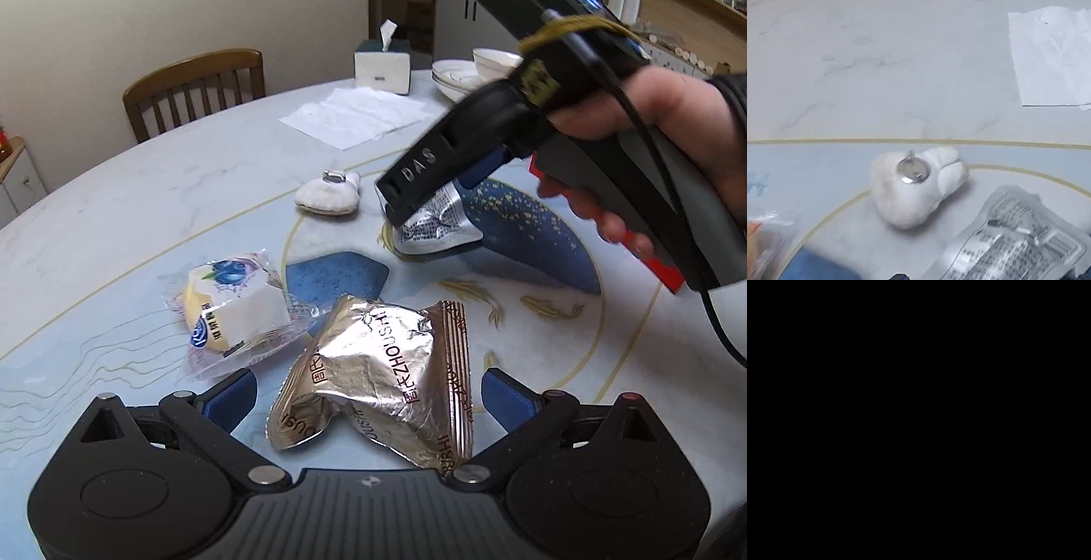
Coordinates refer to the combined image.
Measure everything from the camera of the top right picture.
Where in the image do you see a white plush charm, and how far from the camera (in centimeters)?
[914,189], 19.7 centimeters

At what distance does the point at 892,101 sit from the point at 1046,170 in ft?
0.424

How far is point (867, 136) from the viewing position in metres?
0.264

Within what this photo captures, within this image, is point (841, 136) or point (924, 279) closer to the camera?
point (924, 279)

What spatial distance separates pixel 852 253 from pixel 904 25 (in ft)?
0.796

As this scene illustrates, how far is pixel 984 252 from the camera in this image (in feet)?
0.578

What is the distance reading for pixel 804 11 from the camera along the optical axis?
435 millimetres

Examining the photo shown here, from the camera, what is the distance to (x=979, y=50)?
0.317 metres

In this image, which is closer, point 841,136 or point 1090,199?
point 1090,199

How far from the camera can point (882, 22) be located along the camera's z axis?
14.79 inches

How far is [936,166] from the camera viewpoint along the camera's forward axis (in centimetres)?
20.8

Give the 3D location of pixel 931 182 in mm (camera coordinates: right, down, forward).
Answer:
(7, 23, 200)

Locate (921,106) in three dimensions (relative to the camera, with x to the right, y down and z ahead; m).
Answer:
(0.001, -0.025, 0.277)

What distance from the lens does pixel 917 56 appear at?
0.323 m

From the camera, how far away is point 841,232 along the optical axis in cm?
21.4

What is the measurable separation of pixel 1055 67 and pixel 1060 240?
16.0 cm

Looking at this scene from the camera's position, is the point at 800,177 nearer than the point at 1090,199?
No

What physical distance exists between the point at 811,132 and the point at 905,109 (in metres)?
0.075
